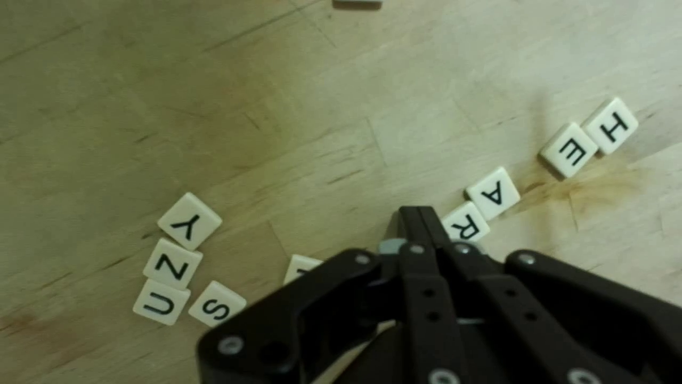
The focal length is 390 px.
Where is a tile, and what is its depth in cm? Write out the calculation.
Location: (190, 220)
Opposite edges: (173, 205), (206, 238)
Size in the image = √((206 - 173)² + (238 - 205)²) = 47 px
Actual size ≈ 1.9 cm
Distance = focal length · actual size / size in the image = 390 · 1.9 / 47 = 15.8 cm
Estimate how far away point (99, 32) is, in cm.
13.9
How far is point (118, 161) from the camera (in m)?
0.15
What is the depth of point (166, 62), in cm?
14.4
